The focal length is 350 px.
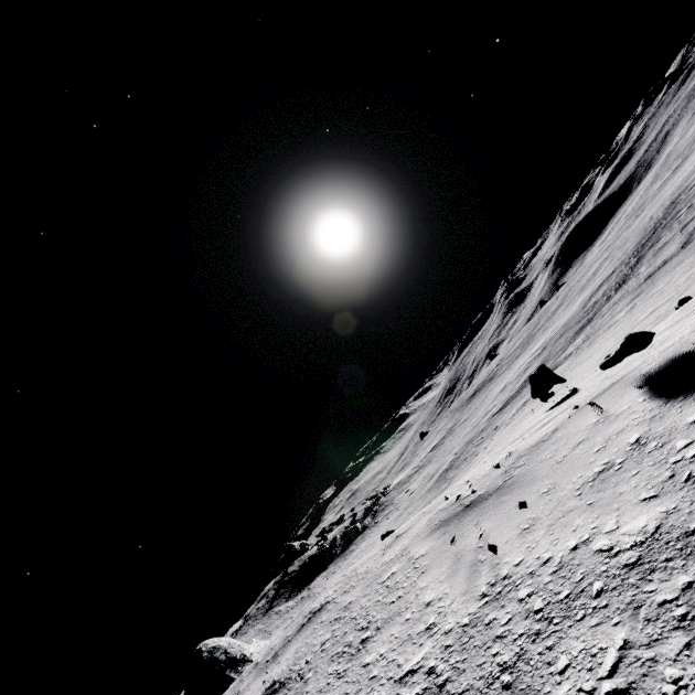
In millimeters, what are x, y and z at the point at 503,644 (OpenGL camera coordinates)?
(660, -1254, -1485)

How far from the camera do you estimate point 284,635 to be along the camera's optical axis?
4.43 meters

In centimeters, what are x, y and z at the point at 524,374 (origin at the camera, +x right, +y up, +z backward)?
(1296, -200, -2573)

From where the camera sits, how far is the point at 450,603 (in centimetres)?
208

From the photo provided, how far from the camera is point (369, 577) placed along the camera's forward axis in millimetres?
3784

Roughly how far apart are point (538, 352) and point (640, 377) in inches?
1063

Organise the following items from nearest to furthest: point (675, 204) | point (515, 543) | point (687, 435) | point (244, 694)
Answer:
point (687, 435)
point (515, 543)
point (244, 694)
point (675, 204)

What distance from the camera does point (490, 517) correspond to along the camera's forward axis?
2.76m

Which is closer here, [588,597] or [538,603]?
[588,597]

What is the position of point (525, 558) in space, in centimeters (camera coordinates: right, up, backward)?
(97, -115, -192)

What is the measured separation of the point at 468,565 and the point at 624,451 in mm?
1215

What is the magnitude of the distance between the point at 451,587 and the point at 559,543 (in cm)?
80

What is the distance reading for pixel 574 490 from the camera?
217 cm

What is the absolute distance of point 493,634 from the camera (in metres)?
1.58

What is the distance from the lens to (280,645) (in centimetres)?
416

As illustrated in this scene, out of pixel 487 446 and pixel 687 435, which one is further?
pixel 487 446

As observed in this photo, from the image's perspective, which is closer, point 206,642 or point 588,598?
point 588,598

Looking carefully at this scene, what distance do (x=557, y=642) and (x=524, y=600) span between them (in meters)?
0.35

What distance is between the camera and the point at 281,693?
9.44 feet

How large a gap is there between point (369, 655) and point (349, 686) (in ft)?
0.68

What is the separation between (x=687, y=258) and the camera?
515 inches

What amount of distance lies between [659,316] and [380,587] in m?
11.2

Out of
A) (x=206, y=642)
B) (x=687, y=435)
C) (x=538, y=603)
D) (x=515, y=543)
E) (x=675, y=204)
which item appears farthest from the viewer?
(x=675, y=204)
